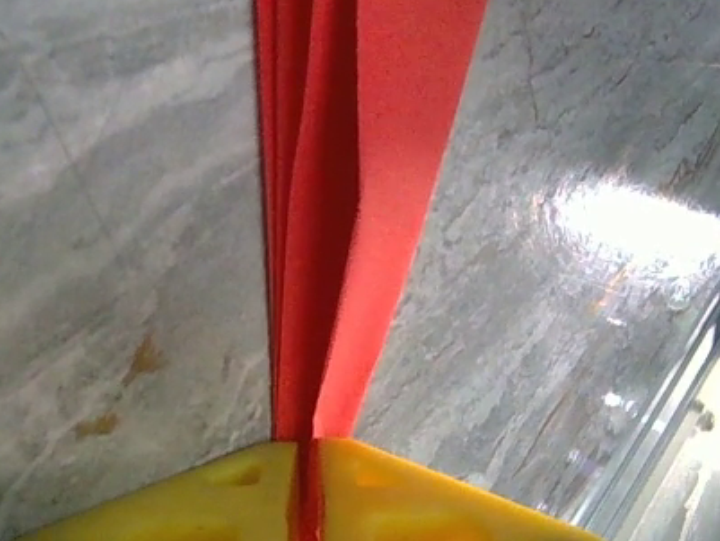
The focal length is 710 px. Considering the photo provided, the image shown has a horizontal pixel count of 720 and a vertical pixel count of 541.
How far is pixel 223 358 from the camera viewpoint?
0.079 metres

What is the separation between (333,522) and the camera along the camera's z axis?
2.77 inches

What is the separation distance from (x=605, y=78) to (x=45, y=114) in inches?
4.24

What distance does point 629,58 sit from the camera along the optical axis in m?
0.137

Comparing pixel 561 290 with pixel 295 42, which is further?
pixel 561 290

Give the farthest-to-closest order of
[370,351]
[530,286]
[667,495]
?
1. [667,495]
2. [530,286]
3. [370,351]

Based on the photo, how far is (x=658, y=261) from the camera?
19.9 cm

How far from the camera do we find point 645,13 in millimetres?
135

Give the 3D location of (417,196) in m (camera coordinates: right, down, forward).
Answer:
(0.007, -0.010, 0.094)

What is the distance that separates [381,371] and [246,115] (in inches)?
1.98

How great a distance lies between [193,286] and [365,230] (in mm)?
25

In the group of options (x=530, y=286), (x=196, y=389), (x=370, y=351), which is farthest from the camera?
(x=530, y=286)

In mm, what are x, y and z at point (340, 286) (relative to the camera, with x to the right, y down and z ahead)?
(-3, 2, 88)

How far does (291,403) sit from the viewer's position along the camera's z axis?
0.293ft

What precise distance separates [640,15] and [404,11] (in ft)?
0.243

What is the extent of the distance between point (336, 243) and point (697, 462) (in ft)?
1.120

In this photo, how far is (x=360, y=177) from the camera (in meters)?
0.084

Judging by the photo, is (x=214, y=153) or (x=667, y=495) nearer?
(x=214, y=153)

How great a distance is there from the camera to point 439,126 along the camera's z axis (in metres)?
0.092

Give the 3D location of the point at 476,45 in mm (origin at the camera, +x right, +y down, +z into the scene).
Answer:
(16, -31, 96)

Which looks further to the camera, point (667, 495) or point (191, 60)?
point (667, 495)

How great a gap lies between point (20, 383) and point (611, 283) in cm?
14.4

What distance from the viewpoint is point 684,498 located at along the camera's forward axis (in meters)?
0.375
